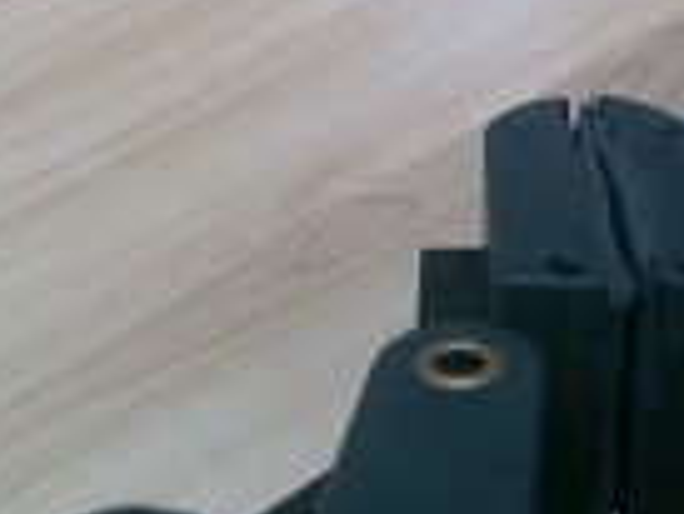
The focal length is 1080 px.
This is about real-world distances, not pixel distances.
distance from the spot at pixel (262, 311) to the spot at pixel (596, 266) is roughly 0.168 metres
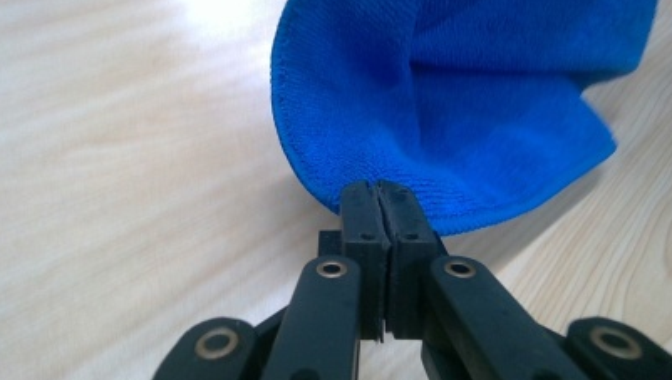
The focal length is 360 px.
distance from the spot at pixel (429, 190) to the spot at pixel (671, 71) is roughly 0.266 metres
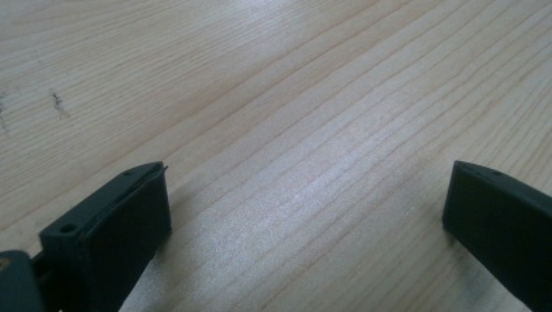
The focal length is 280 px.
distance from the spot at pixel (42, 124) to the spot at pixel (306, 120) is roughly 0.108 metres
